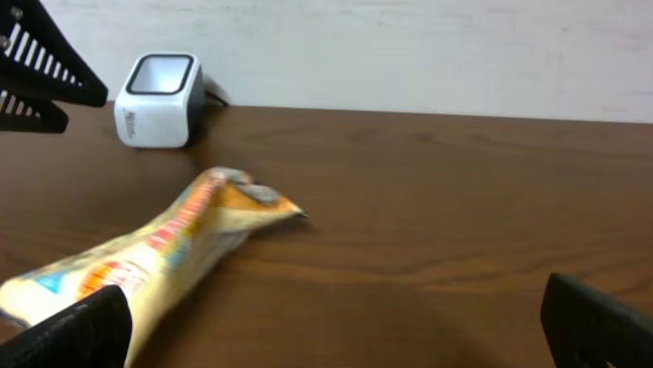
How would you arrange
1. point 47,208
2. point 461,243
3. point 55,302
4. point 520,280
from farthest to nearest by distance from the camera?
point 47,208, point 461,243, point 520,280, point 55,302

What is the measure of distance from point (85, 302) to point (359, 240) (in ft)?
0.959

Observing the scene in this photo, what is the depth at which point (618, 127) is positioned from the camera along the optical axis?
573 mm

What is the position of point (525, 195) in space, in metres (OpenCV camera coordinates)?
(0.210, 0.012, 0.426)

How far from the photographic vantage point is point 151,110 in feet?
1.535

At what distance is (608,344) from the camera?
74mm

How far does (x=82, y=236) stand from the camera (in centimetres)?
36.3

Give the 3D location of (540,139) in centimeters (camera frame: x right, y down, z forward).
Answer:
(28.6, -6.0, 53.7)

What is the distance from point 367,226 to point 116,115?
32.3cm

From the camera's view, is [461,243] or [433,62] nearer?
[461,243]

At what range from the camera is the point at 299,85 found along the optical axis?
23.33 inches

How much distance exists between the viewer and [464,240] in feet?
1.199

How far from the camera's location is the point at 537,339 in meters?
0.280

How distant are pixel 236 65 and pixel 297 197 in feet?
0.882

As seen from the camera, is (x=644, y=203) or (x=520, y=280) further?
(x=644, y=203)

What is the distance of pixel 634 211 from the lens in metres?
0.406

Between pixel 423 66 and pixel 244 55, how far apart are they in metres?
0.255

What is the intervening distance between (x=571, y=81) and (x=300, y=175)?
0.415 metres

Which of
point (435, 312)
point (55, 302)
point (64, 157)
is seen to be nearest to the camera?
point (55, 302)

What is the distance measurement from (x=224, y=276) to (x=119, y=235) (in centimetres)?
11.5

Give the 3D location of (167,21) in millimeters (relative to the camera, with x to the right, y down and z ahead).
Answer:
(-222, -226, 555)

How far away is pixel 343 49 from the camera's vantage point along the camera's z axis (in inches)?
22.06
